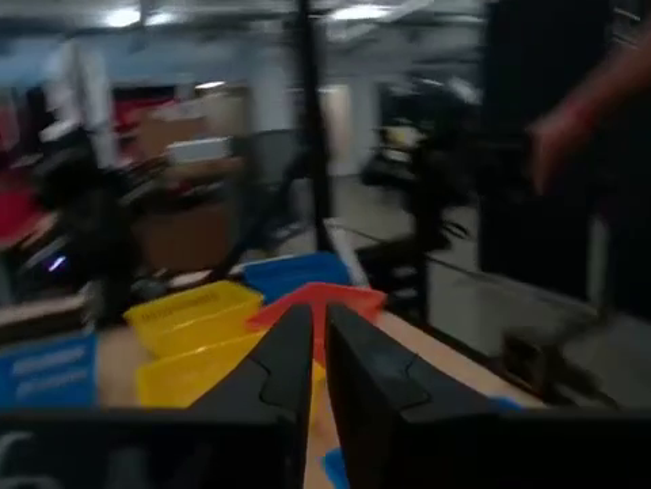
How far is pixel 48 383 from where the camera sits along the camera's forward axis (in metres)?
0.479

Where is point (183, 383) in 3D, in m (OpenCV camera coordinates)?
(-0.143, 0.140, 0.429)

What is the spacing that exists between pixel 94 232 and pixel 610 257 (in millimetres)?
2479

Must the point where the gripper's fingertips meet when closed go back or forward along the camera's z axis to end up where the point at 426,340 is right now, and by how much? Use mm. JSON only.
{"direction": "forward", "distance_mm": 445}

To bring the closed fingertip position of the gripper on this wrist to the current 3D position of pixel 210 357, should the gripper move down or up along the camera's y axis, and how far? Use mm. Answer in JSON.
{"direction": "down", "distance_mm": 96}

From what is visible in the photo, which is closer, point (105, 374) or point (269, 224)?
point (105, 374)

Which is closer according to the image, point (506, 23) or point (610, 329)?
point (610, 329)

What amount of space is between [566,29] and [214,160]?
6.098 ft

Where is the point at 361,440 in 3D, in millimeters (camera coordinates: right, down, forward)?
(6, 35, 79)

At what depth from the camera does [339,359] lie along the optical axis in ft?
0.297

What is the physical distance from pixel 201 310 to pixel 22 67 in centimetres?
470.5

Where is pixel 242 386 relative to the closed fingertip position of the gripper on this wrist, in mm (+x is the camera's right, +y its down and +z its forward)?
(-12, 1, -47)

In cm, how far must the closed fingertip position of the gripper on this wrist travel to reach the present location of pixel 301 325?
2.2

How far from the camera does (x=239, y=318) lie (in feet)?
1.856

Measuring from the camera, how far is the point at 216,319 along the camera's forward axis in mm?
546

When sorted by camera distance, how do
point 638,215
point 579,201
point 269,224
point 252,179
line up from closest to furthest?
point 269,224, point 638,215, point 579,201, point 252,179

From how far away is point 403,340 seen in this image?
55.7cm

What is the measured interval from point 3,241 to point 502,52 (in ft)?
9.141

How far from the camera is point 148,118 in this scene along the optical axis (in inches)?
97.15

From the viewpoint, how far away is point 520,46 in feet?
8.143

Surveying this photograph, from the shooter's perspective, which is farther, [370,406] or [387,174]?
[387,174]

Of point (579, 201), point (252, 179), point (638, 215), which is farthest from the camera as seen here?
point (252, 179)

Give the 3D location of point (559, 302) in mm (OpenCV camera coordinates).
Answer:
(1322, 330, 2612)

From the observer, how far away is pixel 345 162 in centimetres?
593.5

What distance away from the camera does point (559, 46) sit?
2288 mm

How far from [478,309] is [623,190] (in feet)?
3.099

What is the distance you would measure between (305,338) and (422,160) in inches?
31.00
